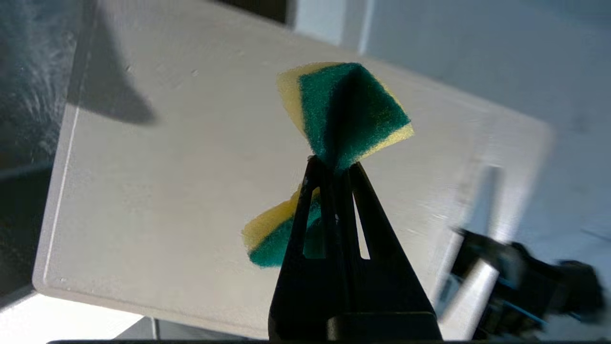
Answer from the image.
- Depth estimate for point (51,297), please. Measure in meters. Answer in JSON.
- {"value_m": 0.245}
